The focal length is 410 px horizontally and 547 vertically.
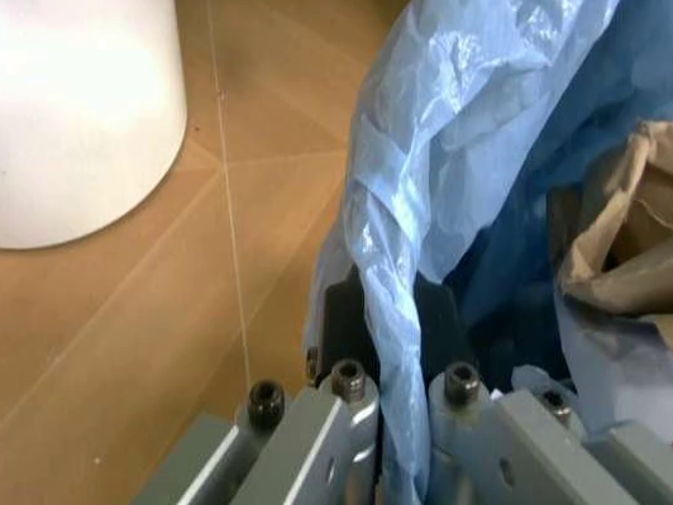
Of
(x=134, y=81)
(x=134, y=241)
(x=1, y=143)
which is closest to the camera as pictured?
(x=1, y=143)

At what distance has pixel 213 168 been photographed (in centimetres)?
56.4

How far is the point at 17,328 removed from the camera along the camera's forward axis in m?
0.432

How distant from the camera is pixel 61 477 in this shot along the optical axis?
0.376m

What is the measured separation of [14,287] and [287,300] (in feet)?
0.983

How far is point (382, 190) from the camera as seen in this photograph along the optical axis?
0.107 meters

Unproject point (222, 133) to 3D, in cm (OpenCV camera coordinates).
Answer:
(-16.4, -12.8, 59.6)

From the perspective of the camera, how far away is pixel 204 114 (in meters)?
0.607

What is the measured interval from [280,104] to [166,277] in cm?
27.5

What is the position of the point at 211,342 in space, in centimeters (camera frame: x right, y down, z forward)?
(-13.8, 7.6, 45.4)

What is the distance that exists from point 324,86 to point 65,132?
15.10 inches

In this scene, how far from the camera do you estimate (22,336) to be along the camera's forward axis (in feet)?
1.407

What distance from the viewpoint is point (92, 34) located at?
372mm

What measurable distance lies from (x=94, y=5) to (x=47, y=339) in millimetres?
258

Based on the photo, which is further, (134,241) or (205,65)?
(205,65)

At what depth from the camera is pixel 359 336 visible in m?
0.105

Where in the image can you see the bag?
(450, 122)

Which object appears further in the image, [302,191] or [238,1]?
[238,1]
